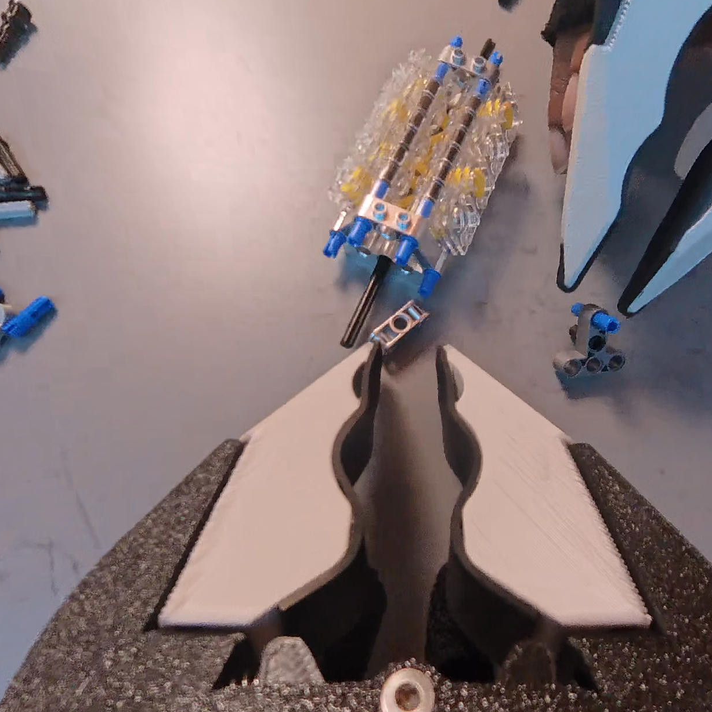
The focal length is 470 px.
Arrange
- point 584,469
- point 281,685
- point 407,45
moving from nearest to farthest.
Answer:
point 281,685, point 584,469, point 407,45

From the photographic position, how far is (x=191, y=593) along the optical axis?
6.8 cm

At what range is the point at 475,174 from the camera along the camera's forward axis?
162 millimetres

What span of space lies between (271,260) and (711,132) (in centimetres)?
15.6

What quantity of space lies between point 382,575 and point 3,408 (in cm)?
12.8

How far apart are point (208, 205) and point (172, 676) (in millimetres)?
163

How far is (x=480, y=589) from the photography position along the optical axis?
65mm

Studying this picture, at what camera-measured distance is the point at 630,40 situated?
0.394 feet

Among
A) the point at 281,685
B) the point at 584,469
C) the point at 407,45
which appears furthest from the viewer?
the point at 407,45

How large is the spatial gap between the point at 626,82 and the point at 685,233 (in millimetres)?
44

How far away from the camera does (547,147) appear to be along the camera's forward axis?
19.4cm

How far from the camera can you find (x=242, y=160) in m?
0.194

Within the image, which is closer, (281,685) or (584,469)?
(281,685)

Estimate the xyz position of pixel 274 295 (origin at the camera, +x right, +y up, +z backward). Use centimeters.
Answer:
(-2.7, 2.0, -17.2)

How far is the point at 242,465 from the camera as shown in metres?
0.092

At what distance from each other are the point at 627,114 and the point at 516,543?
0.394 ft

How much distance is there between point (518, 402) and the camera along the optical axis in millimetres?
105

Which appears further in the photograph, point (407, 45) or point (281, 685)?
point (407, 45)

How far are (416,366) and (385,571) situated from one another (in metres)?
0.068

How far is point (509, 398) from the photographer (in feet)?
0.349

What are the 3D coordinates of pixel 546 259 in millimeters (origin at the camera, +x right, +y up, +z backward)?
(74, 36, -175)

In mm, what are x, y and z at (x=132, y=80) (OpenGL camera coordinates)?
(-85, 106, -208)
